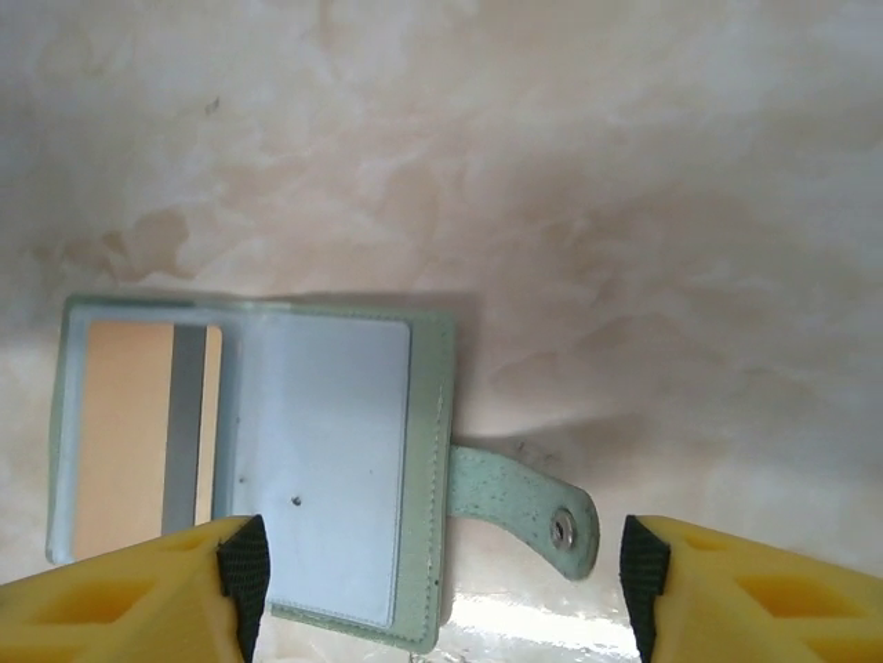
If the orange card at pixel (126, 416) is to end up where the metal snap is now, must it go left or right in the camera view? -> right
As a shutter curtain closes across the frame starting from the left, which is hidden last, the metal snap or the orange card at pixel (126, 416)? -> the metal snap
